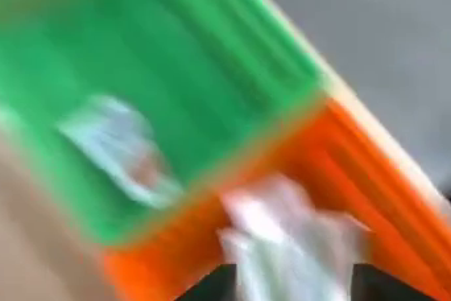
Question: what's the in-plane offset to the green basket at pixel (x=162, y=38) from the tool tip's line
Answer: Shift it 6.3 cm left and 5.9 cm up.

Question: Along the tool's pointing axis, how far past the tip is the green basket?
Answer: The green basket: 15.1 cm.

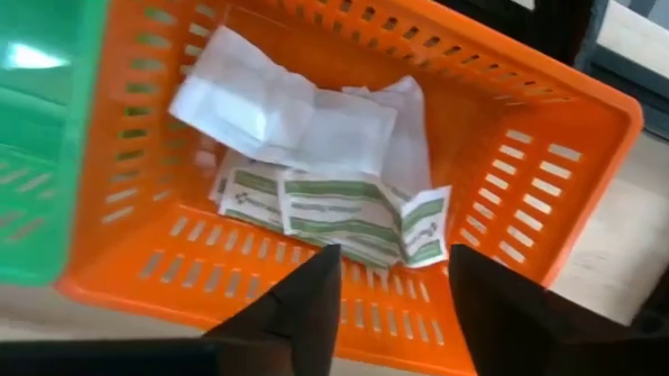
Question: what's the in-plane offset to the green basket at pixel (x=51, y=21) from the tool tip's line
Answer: Shift it 12.4 cm left and 6.8 cm up.

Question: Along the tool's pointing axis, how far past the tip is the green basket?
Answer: The green basket: 4.8 cm.

